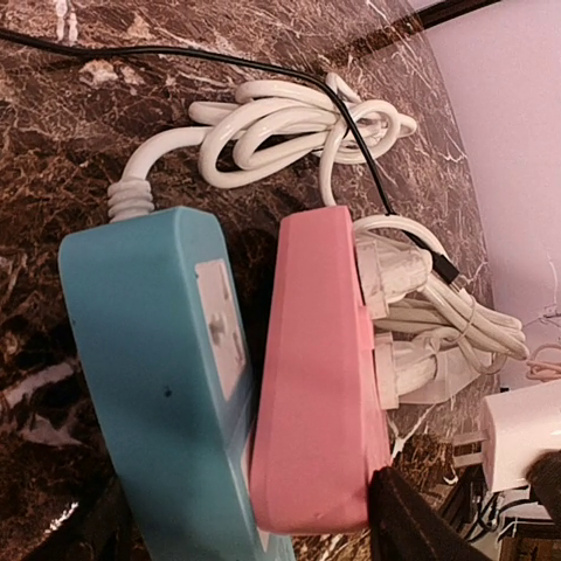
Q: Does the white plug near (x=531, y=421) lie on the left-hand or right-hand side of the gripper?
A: right
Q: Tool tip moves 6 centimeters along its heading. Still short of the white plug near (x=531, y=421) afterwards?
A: No
